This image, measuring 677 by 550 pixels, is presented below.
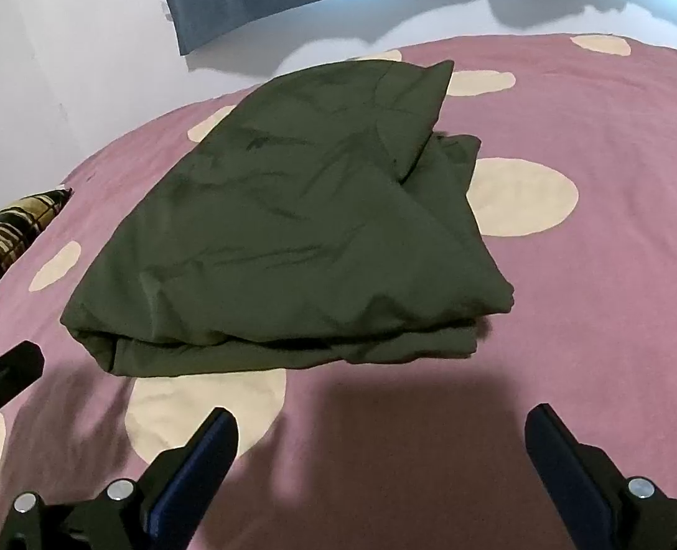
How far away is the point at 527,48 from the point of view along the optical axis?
0.434 meters

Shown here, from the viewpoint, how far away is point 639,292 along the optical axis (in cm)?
15.2

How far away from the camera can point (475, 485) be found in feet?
0.408

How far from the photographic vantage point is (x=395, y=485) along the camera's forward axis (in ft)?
0.442

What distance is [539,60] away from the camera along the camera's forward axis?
15.47 inches

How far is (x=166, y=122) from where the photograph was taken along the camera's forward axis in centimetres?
75.3

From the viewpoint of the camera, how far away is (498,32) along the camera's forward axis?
690 mm

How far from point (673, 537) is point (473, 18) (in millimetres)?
930

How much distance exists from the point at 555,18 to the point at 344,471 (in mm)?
950

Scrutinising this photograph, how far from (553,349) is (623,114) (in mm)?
258

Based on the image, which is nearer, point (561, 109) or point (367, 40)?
point (561, 109)

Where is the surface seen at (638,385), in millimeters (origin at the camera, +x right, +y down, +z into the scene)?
(129, 46, 124)

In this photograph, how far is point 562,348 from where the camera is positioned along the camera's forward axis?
0.151 metres

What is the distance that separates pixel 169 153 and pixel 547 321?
0.574 m

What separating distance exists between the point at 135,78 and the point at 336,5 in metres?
0.613

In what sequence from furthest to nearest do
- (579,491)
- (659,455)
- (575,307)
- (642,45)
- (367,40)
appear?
1. (367,40)
2. (642,45)
3. (575,307)
4. (659,455)
5. (579,491)

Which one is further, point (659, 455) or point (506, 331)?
point (506, 331)

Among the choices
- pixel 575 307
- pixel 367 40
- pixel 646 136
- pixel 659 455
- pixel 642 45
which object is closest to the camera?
pixel 659 455

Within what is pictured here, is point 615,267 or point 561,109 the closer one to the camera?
point 615,267

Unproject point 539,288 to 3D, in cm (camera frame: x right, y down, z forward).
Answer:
(10.1, 0.6, 17.6)

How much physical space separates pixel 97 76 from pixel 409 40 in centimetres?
92.9

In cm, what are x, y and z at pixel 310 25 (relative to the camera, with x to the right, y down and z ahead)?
(-8.3, -59.1, 77.2)

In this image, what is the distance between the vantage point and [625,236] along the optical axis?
17.6 cm
